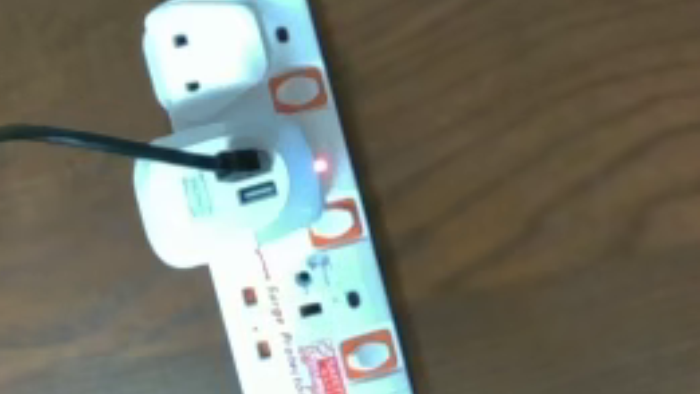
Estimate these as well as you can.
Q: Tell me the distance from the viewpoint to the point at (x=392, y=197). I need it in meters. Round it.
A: About 0.38 metres.
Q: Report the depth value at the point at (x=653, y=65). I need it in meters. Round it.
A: About 0.38 metres.
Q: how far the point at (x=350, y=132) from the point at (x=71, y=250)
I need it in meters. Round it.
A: About 0.13 metres.
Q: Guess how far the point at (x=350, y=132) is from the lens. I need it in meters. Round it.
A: About 0.38 metres.
